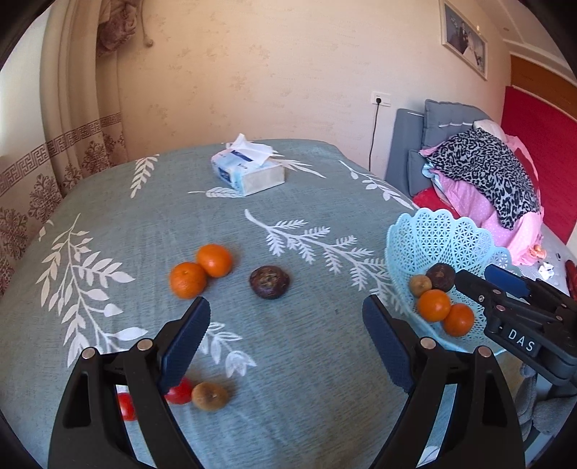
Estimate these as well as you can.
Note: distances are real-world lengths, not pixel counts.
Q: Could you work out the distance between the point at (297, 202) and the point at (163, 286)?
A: 24 cm.
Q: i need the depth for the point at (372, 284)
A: 24 cm.
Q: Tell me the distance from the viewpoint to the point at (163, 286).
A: 22 cm.
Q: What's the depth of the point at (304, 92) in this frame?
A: 103 cm.
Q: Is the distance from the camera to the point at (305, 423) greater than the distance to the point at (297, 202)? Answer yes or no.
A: No.
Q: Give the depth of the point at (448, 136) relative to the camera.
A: 117 cm.
